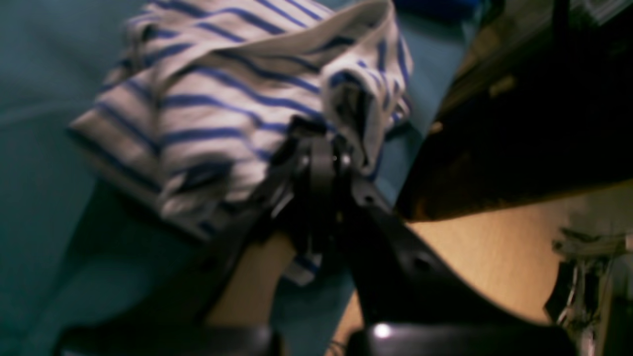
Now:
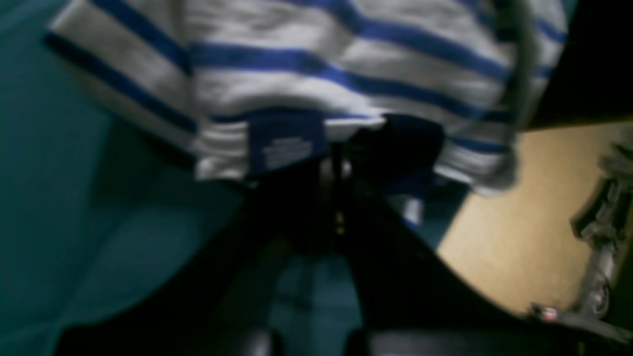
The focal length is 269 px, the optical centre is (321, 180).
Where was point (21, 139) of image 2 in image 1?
[30, 205]
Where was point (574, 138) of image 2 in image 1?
[523, 225]
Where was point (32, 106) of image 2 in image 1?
[45, 184]
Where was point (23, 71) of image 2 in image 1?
[45, 162]
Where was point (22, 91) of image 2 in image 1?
[41, 175]
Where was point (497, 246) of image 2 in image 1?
hidden
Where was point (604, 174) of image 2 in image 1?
[561, 258]
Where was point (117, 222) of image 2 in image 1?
[84, 268]
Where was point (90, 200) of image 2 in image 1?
[67, 250]
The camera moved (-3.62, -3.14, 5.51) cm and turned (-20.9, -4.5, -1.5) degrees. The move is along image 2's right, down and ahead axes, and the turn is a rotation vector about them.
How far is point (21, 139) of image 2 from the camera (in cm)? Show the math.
Match in image 1: (30, 205)
Lens distortion: too large to triangulate
Depth ~ 10.8 cm
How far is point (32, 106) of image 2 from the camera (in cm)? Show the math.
Match in image 1: (45, 184)
Lens distortion: too large to triangulate
Depth ~ 10.8 cm
